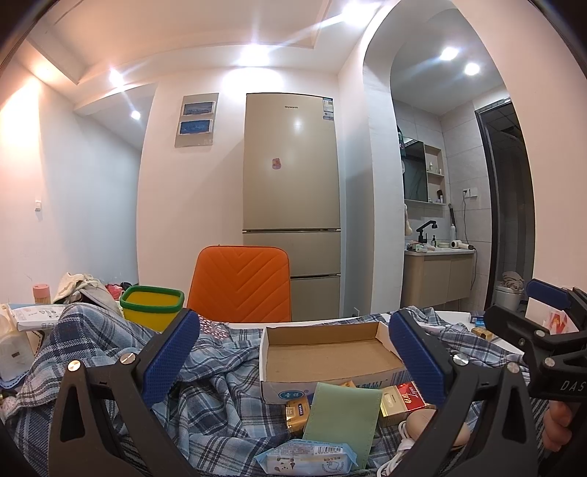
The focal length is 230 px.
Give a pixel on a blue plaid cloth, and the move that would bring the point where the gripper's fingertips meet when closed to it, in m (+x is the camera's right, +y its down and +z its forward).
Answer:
(206, 396), offset (-0.114, 0.166, 0.102)

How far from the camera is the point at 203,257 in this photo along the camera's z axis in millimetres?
771

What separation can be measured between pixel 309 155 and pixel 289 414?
1.19 m

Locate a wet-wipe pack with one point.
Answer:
(306, 455)

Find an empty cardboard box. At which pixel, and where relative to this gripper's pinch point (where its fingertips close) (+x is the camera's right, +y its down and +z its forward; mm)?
[330,356], offset (69, 167, 240)

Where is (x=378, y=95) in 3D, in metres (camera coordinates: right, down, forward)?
(0.622, -1.079, 1.286)

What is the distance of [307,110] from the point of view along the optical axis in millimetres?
1152

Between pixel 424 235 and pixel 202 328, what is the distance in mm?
1993

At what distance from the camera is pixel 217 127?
5.124 ft

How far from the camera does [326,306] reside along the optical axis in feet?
4.02

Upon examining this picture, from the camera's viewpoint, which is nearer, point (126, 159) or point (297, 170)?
point (297, 170)

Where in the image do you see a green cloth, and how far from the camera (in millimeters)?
[343,415], 174 millimeters

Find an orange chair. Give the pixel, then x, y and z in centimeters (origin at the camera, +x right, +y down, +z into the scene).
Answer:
[242,284], at (-16.6, 13.3, 73.3)

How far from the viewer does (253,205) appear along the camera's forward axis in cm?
113.8

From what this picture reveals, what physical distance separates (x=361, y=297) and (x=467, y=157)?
5.750ft

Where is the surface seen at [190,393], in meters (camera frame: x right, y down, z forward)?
(-0.132, 0.193, 0.225)

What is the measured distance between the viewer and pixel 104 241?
7.561ft

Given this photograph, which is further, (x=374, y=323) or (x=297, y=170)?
(x=297, y=170)

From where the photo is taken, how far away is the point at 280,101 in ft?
3.68

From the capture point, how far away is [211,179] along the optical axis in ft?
5.21

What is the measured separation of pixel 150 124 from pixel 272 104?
1.19 meters

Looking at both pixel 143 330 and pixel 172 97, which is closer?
pixel 143 330
